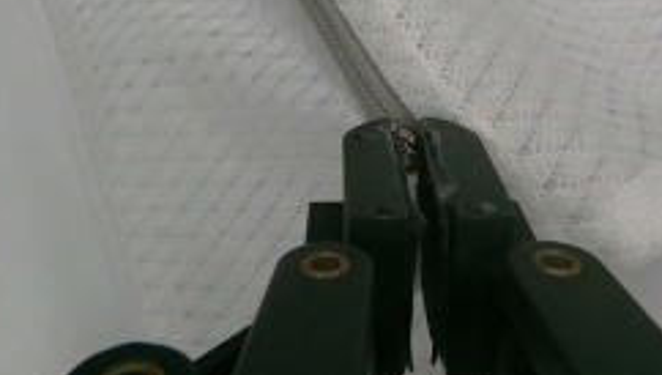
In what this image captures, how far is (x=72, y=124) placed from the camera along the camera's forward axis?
0.17 m

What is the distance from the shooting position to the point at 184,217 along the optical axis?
5.58 inches

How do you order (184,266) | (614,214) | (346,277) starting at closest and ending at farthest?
(346,277), (614,214), (184,266)

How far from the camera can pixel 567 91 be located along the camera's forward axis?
13.7 cm

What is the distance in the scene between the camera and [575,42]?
0.462 feet

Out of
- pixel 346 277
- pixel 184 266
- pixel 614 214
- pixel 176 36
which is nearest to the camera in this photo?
pixel 346 277

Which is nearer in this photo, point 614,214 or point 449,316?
point 449,316

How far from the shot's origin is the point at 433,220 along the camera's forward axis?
8.4 cm

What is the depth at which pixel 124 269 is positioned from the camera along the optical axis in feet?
0.49

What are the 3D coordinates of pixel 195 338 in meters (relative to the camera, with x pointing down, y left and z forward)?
(0.031, 0.028, 0.129)

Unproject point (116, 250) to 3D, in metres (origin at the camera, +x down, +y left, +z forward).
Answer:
(0.015, 0.053, 0.152)

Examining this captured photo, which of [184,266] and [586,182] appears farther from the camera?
[184,266]

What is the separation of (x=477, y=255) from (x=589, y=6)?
0.322 feet

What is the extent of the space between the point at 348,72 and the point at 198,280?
0.06m

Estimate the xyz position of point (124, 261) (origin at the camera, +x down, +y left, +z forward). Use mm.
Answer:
(18, 50, 150)

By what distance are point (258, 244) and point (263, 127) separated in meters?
0.03

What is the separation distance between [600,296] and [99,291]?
0.399 feet

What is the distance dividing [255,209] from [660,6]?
10.9cm

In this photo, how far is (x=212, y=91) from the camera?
0.489 feet

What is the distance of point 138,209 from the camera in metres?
0.15

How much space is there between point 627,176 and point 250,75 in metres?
0.09

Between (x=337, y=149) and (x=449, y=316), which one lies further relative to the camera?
(x=337, y=149)

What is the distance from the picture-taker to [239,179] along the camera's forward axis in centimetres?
14.0
